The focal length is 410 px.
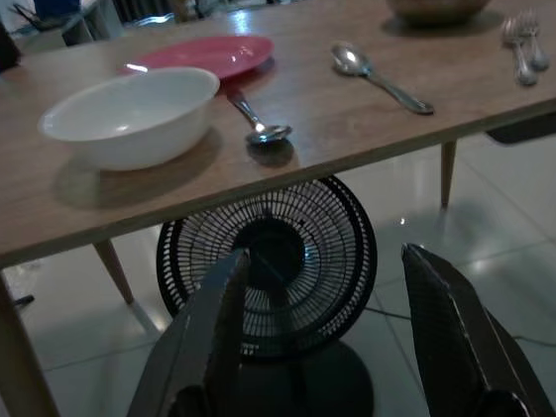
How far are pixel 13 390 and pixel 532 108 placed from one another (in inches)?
24.49

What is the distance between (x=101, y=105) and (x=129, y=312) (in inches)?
35.21

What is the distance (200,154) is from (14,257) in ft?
0.52

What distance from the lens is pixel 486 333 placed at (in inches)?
2.83

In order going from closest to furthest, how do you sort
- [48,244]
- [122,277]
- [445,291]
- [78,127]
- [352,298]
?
[445,291], [48,244], [78,127], [352,298], [122,277]

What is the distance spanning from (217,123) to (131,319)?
0.91m

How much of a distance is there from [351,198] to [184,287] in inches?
10.90

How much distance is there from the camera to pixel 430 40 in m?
0.48

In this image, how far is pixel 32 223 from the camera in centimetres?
31.4

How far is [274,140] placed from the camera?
320 millimetres

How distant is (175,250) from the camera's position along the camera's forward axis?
1.932 ft

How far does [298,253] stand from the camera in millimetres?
600

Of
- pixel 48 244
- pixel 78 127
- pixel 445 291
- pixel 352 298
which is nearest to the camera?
pixel 445 291

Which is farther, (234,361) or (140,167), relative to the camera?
(140,167)

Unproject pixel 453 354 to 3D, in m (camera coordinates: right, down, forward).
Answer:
(0.033, 0.028, 0.075)

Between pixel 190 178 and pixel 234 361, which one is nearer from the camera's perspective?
pixel 234 361

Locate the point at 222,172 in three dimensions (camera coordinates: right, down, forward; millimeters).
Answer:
(-44, -28, 324)

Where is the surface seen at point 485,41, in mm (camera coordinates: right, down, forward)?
(237, -192, 453)

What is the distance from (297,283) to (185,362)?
0.55 metres

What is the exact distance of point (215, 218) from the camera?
58.5cm

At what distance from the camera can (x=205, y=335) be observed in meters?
0.07

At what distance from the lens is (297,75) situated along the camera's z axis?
0.46 meters

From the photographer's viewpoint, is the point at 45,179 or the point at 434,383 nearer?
the point at 434,383
